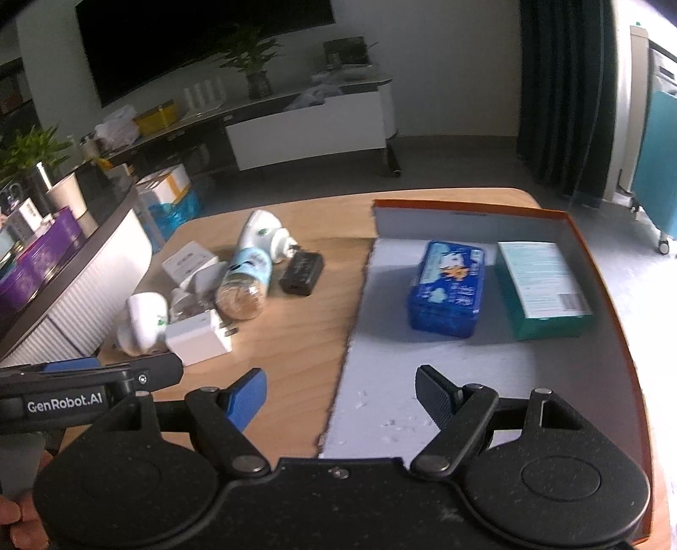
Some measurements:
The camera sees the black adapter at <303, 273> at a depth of 29.7 centimetres.
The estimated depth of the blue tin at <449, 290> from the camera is 23.2 centimetres.
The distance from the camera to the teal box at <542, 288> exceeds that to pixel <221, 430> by 15.0 centimetres.
